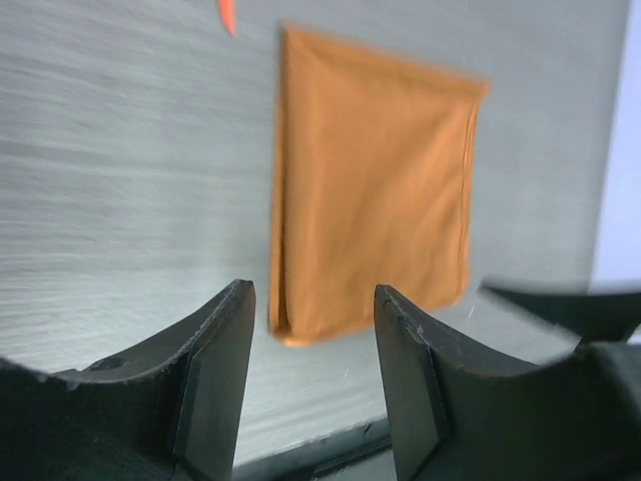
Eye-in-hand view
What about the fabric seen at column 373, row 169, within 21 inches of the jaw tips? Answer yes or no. Yes
